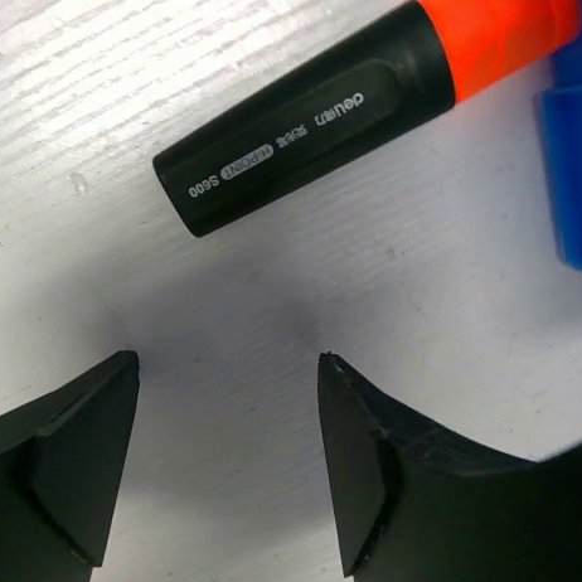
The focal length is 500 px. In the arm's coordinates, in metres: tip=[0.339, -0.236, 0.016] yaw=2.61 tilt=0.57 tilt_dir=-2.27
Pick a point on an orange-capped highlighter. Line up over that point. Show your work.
Orange-capped highlighter: at (431, 53)
Spot straight below the gripper: (225, 358)
Offset right in the picture ~ 0.047 m
Offset up in the picture ~ 0.082 m
Picture right, in the arm's axes = (cos(yaw), sin(yaw)) = (cos(2.61), sin(2.61)) = (-0.862, 0.507)
Picture up, in the arm's axes = (-sin(yaw), cos(yaw)) = (-0.507, -0.862)
Move = offset right * picture right + offset up * picture up = 0.047 * (-0.862, 0.507) + 0.082 * (-0.507, -0.862) = (-0.082, -0.047) m
Goal = tip + move = (0.339, -0.236) + (-0.082, -0.047) = (0.257, -0.283) m
Distance to move = sqrt((-0.082)**2 + (-0.047)**2) = 0.095 m
Lined up before the move (within 0.02 m)? 0.095 >= 0.02, so no
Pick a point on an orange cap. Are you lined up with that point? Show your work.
Orange cap: at (493, 38)
Spot straight below the gripper: (225, 358)
Offset right in the picture ~ 0.061 m
Offset up in the picture ~ 0.086 m
Picture right, in the arm's axes = (cos(yaw), sin(yaw)) = (cos(2.61), sin(2.61)) = (-0.862, 0.507)
Picture up, in the arm's axes = (-sin(yaw), cos(yaw)) = (-0.507, -0.862)
Move = offset right * picture right + offset up * picture up = 0.061 * (-0.862, 0.507) + 0.086 * (-0.507, -0.862) = (-0.096, -0.043) m
Goal = tip + move = (0.339, -0.236) + (-0.096, -0.043) = (0.243, -0.279) m
Distance to move = sqrt((-0.096)**2 + (-0.043)**2) = 0.105 m
Lined up (within 0.02 m)? 0.105 >= 0.02, so no
